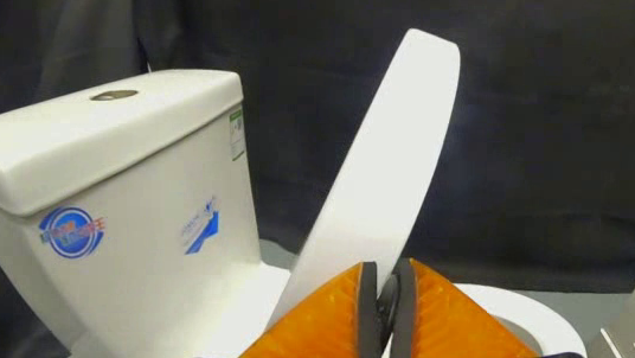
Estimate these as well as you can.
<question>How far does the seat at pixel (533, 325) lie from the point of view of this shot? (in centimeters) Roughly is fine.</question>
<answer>Roughly 46 centimeters.</answer>
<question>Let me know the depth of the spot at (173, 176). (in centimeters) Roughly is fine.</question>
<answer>Looks like 38 centimeters.</answer>
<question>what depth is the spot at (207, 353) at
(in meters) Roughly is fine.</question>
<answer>It's 0.47 meters away.</answer>
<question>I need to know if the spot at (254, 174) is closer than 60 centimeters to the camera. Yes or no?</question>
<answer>No</answer>
